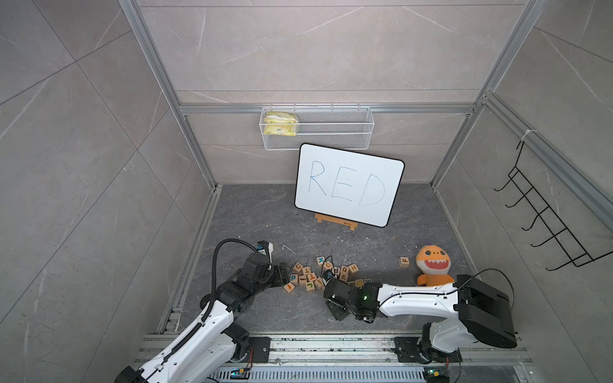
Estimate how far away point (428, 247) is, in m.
0.910
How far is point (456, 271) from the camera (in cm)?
93.1
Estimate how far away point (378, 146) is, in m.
1.098
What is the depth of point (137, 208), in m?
0.749
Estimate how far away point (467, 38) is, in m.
0.774
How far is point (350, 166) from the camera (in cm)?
92.7
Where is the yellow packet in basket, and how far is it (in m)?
(280, 124), 0.888 m
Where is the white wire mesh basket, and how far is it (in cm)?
(285, 127), 88.8 cm
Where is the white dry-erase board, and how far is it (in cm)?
(333, 182), 98.1 cm
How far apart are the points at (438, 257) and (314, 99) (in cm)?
77.5
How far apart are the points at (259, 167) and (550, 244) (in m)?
1.123
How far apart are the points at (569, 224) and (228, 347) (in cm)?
96.9
